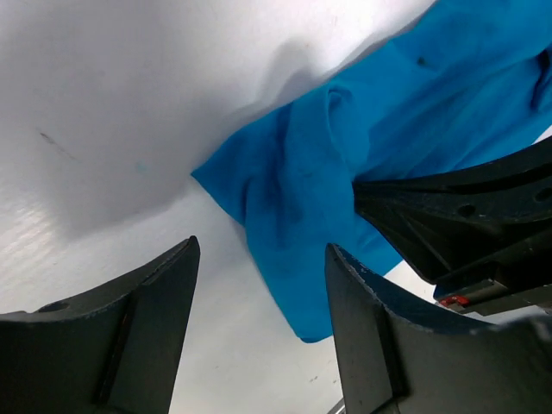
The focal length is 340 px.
Which is closest to the camera between point (95, 172) and point (223, 152)?
A) point (223, 152)
B) point (95, 172)
=> B
Tell me how far it is between point (216, 294) and point (95, 172).
A) 10.5 cm
B) 21.5 cm
=> A
Range to point (511, 45)?
A) 23.7 cm
B) 11.8 cm
=> A
Depth-wise, which is further back, point (216, 294) or point (443, 215)?
A) point (216, 294)
B) point (443, 215)
=> A
Is point (209, 283) or is point (22, 250) the farther one from the camera?
A) point (22, 250)
B) point (209, 283)
=> B
Distance, point (511, 45) to point (223, 152)?
A) 22.4 cm
B) 40.7 cm
=> A
In the actual world, point (209, 283) is how far from point (443, 215)?
A) 7.8 cm
B) 13.7 cm
=> B
